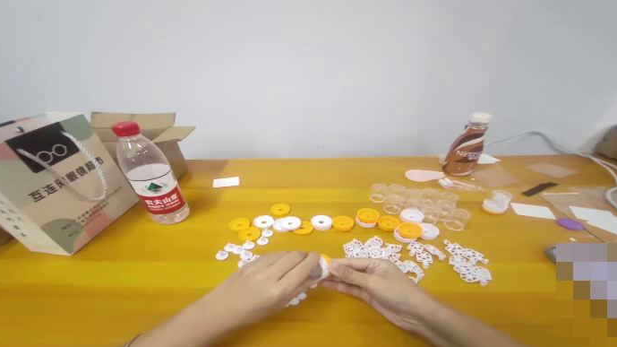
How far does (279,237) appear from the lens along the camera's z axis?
1.430 ft

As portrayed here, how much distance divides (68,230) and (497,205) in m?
0.68

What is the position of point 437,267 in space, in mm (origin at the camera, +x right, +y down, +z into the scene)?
(170, 165, 377)

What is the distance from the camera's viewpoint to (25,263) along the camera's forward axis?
1.266ft

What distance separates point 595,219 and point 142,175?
28.31 inches

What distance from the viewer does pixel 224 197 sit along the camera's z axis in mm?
547

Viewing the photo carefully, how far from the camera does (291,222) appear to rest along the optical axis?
46.0cm

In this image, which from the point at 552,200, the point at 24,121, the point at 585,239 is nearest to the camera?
the point at 24,121

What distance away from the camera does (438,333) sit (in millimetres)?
255

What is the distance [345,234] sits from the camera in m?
0.44

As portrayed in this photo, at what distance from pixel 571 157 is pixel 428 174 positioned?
36.0 centimetres

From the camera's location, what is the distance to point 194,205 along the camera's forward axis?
52.3 cm

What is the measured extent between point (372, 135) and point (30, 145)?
3.660 feet

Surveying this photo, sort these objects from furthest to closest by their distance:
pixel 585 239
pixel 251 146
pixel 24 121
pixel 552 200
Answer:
1. pixel 251 146
2. pixel 552 200
3. pixel 585 239
4. pixel 24 121

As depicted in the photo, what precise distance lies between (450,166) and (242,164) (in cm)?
45.6

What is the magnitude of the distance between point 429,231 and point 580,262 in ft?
0.59

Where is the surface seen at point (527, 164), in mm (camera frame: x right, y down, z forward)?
(482, -26, 657)

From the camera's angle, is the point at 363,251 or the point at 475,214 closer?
the point at 363,251

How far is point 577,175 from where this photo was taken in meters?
0.60

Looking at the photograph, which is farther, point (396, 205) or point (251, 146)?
point (251, 146)

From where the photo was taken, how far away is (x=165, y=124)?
58.6 cm

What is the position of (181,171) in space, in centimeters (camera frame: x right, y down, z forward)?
(-28.5, -0.5, 61.8)

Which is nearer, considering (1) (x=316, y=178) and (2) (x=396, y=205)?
(2) (x=396, y=205)
